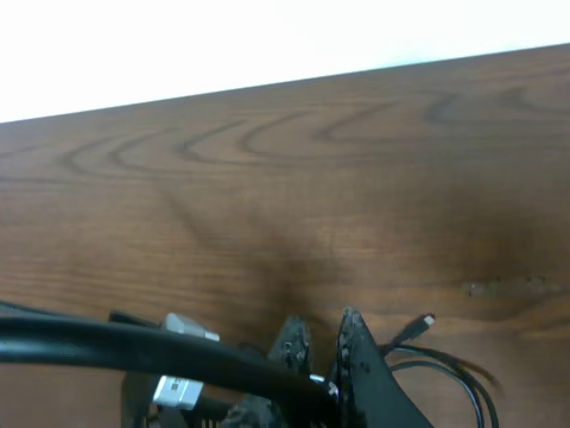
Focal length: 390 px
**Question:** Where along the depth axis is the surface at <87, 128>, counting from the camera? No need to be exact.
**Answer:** 62 cm

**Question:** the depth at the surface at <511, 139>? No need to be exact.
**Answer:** 40 cm

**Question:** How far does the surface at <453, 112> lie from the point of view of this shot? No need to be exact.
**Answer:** 44 cm

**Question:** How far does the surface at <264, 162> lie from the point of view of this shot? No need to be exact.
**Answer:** 49 cm

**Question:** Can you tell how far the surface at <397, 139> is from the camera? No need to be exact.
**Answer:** 45 cm

